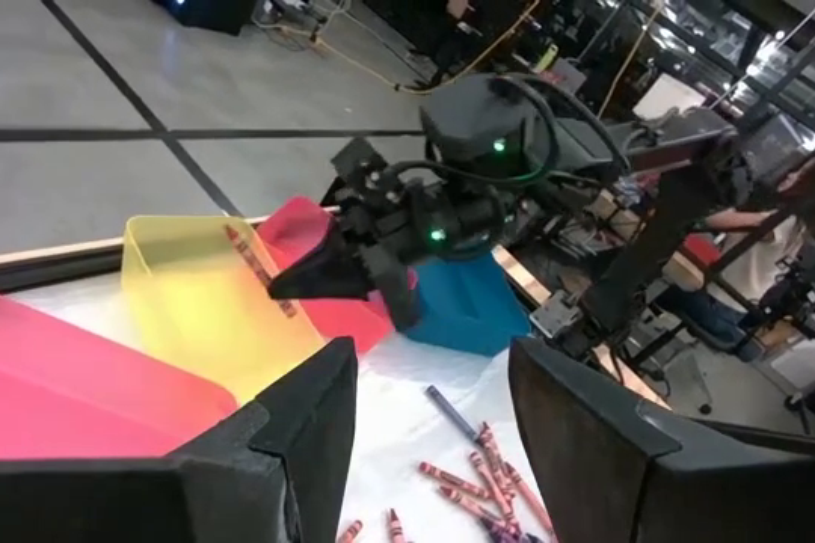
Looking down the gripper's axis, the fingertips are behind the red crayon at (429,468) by 315 mm.
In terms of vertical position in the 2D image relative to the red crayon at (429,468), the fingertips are further up.
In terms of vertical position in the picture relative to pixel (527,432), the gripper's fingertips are further up.
